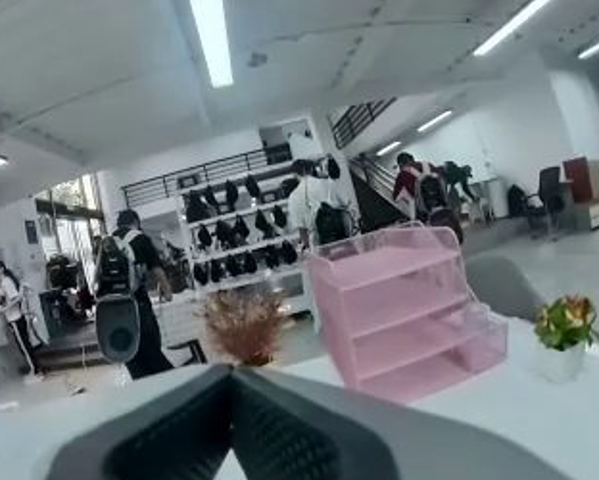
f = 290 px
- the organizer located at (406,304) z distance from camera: 0.47 m
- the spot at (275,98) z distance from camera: 3.72 m
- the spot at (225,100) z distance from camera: 3.33 m
